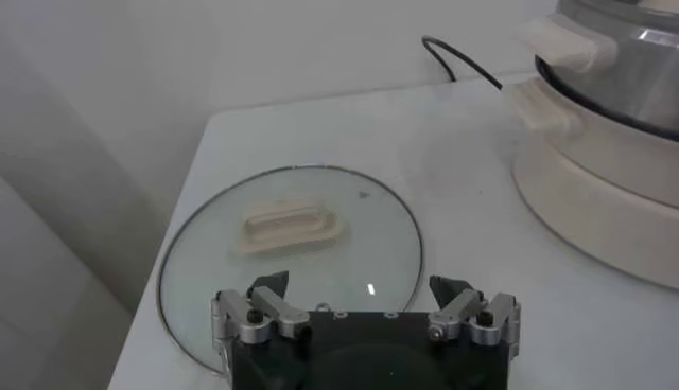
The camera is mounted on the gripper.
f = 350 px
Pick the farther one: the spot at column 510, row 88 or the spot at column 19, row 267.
The spot at column 19, row 267.

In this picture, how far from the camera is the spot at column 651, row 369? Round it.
0.27 metres.

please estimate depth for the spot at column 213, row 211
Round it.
0.43 metres.

